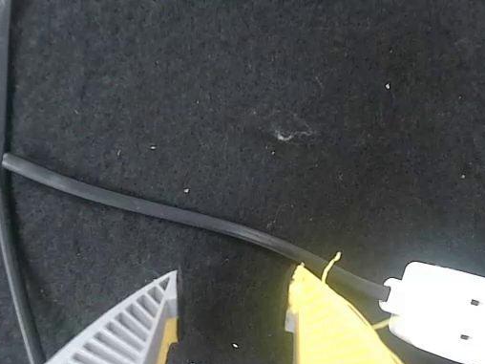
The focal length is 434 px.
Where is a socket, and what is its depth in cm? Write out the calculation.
Position in the image: (466, 320)
Opposite edges: (452, 360), (475, 275)
Span in pixels = sqrt((475 - 452)**2 + (360 - 275)**2) = 88 px
True span ~ 2.9 cm
Distance = focal length * true span / span in pixels = 434 * 2.9 / 88 = 14.3 cm
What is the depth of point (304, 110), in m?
0.153
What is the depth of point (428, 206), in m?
0.159
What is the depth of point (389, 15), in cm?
15.8
